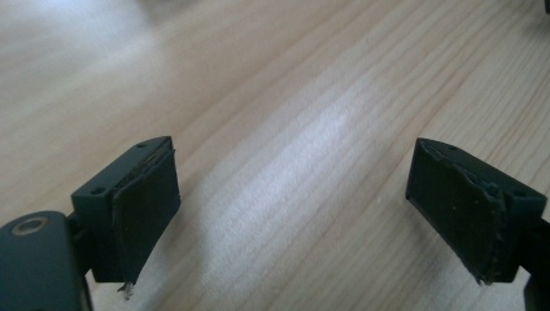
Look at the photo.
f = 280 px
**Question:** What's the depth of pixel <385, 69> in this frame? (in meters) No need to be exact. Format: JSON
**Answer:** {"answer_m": 0.14}

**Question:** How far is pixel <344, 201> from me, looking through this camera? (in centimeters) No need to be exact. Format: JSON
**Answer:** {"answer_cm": 11}

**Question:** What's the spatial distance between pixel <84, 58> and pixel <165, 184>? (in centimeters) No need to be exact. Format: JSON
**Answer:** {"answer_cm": 10}

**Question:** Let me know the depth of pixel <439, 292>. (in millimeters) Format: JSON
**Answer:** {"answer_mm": 96}

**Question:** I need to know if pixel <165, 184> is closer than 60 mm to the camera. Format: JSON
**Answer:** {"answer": false}

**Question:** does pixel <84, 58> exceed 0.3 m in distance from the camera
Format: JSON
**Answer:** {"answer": false}

